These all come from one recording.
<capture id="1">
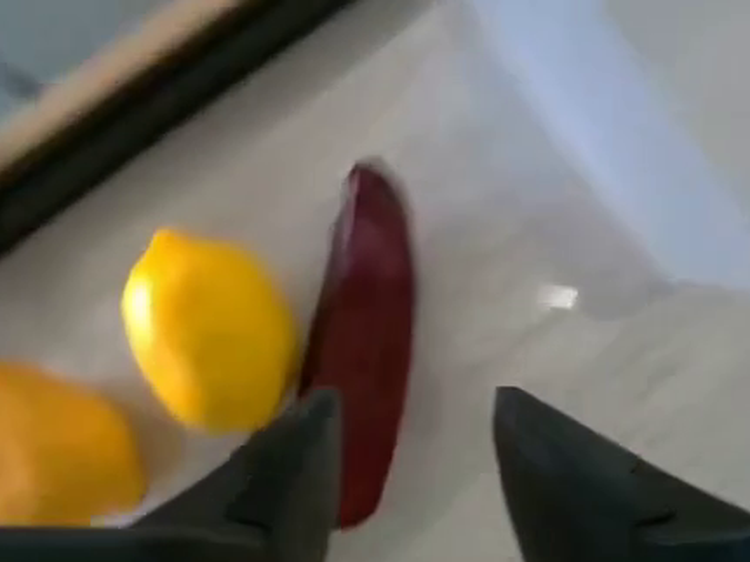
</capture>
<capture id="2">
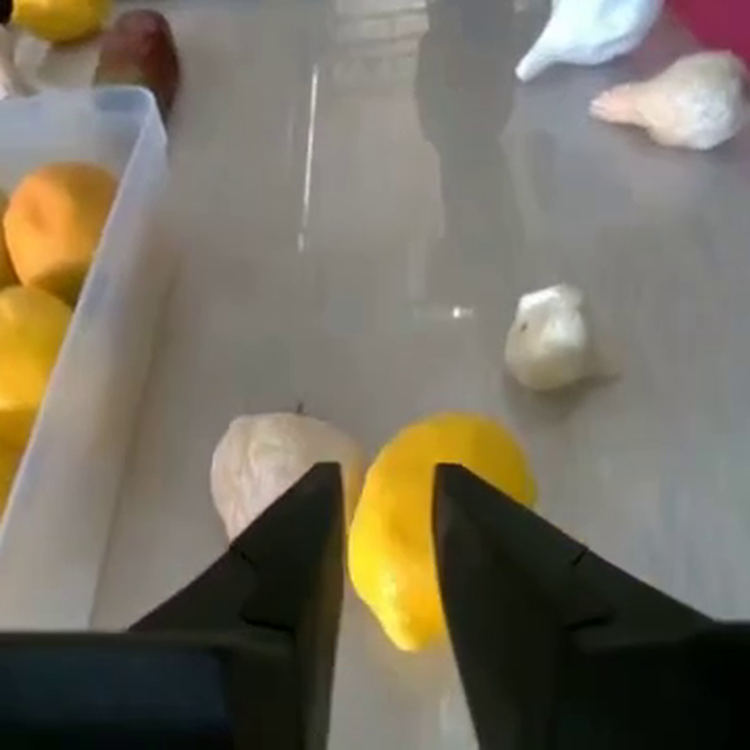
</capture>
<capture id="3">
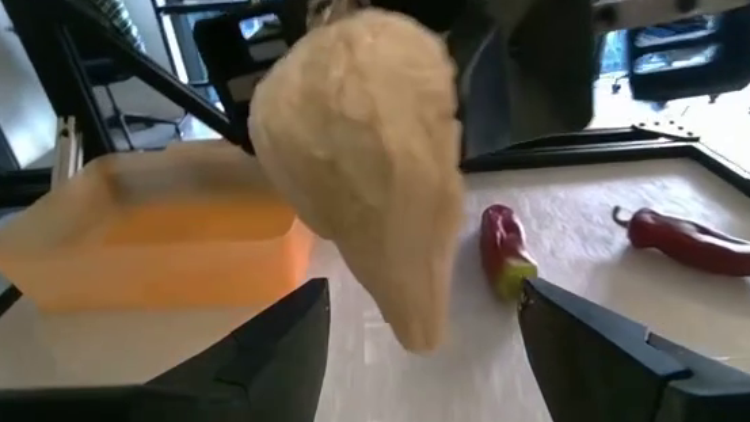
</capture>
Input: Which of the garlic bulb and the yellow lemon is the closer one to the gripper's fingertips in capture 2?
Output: the garlic bulb
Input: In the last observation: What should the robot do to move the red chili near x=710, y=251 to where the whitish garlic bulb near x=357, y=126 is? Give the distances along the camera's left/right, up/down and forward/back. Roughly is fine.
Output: 27 centimeters to the left, then 4 centimeters up, then 29 centimeters back
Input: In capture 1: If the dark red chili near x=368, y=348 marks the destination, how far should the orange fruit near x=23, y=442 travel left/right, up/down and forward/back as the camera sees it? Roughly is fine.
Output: 10 centimeters to the right, then 3 centimeters up, then 2 centimeters forward
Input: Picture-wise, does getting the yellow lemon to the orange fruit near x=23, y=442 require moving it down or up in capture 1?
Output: down
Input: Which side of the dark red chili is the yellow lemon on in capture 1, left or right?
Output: left
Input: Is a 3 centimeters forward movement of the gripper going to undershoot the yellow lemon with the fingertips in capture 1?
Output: yep
